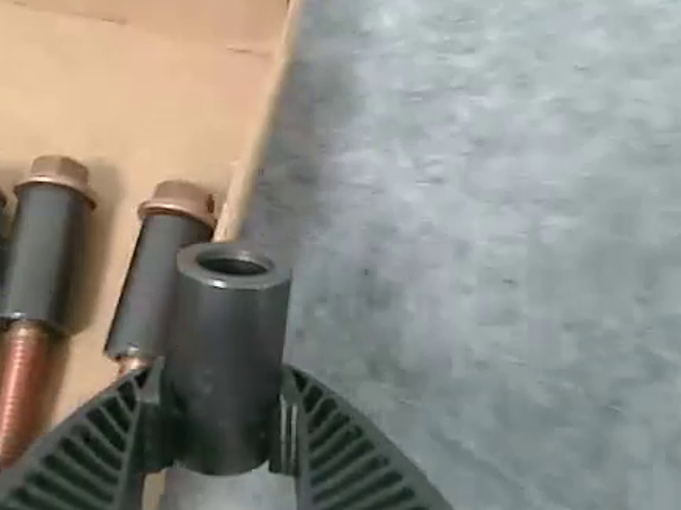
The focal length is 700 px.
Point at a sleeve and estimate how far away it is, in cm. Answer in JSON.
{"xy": [229, 316], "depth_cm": 10.8}
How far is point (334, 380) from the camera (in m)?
0.179
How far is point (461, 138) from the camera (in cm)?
21.2
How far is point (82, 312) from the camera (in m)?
0.199
